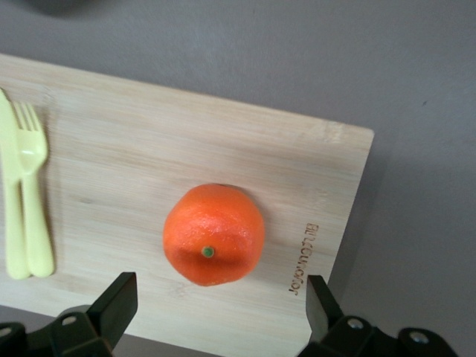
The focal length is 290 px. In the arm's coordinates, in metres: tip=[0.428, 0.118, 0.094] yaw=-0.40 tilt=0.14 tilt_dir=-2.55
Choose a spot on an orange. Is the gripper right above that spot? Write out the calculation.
Orange: pixel (213, 227)
Where the gripper would land: (228, 263)
Offset right in the image ≈ -0.009 m
Offset up in the image ≈ 0.027 m
Image right, in the arm's axes = (cos(yaw), sin(yaw)) = (cos(-0.40), sin(-0.40)) = (0.921, -0.389)
Image up, in the arm's axes = (-sin(yaw), cos(yaw)) = (0.389, 0.921)
Move = offset right · image right + offset up · image up = -0.009 · (0.921, -0.389) + 0.027 · (0.389, 0.921) = (0.002, 0.028) m
Target = tip + move = (0.428, 0.118) + (0.002, 0.028) = (0.430, 0.146) m
Distance to move = √(0.002² + 0.028²) = 0.028 m
Lined up (within 0.02 m)? 0.028 ≥ 0.02, so no
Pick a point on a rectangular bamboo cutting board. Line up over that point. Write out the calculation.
Rectangular bamboo cutting board: pixel (132, 144)
Where the gripper would land: (228, 263)
Offset right in the image ≈ -0.083 m
Offset up in the image ≈ 0.078 m
Image right, in the arm's axes = (cos(yaw), sin(yaw)) = (cos(-0.40), sin(-0.40)) = (0.921, -0.389)
Image up, in the arm's axes = (-sin(yaw), cos(yaw)) = (0.389, 0.921)
Move = offset right · image right + offset up · image up = -0.083 · (0.921, -0.389) + 0.078 · (0.389, 0.921) = (-0.046, 0.104) m
Target = tip + move = (0.428, 0.118) + (-0.046, 0.104) = (0.382, 0.222) m
Distance to move = √((-0.046)² + 0.104²) = 0.114 m
Lined up already (within 0.02 m)? 0.114 ≥ 0.02, so no
